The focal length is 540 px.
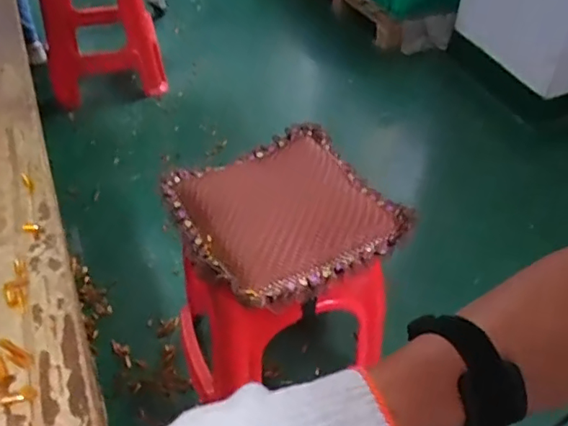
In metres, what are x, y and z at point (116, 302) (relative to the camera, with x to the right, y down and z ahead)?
(-0.426, 0.228, 1.373)

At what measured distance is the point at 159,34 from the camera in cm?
250.7

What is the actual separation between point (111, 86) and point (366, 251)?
1.493 metres

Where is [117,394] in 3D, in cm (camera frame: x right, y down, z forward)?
(-36.6, 39.9, 118.7)

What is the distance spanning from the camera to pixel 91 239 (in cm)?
151.0

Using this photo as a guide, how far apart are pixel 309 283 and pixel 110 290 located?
0.767m

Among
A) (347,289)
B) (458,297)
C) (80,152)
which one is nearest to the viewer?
(347,289)

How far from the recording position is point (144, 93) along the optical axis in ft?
6.819

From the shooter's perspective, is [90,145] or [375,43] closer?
[90,145]

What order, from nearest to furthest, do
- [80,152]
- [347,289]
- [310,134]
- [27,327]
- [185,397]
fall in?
[27,327] < [347,289] < [310,134] < [185,397] < [80,152]

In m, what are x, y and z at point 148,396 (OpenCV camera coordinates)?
(-0.299, 0.406, 1.192)

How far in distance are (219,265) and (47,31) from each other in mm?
1520

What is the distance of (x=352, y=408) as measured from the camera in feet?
0.823

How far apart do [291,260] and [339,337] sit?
19.44 inches

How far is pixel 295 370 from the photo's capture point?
129.1 centimetres

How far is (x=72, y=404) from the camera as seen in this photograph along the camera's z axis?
0.381 metres

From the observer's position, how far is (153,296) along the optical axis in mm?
1373

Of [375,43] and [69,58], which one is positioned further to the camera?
[375,43]

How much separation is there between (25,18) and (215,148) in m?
0.876

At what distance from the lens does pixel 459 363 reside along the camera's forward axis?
0.273m

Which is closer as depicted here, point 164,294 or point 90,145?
point 164,294

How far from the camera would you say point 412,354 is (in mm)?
274

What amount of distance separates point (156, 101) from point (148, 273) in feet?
2.726
